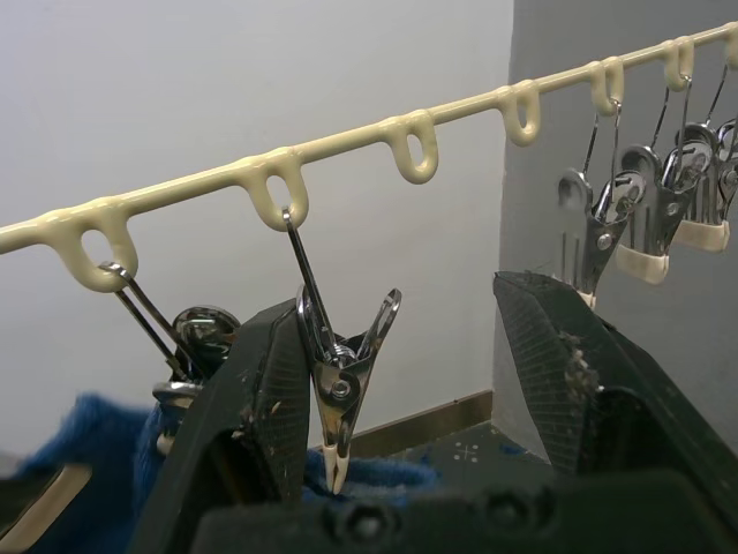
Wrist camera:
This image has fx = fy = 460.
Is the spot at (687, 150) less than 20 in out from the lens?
Yep
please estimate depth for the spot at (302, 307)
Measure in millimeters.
It's roughly 102 mm from the lens.
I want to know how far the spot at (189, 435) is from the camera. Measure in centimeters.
That's 6.7 cm.
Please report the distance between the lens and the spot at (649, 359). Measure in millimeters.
Roughly 71 mm from the viewpoint.
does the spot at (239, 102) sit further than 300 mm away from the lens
Yep
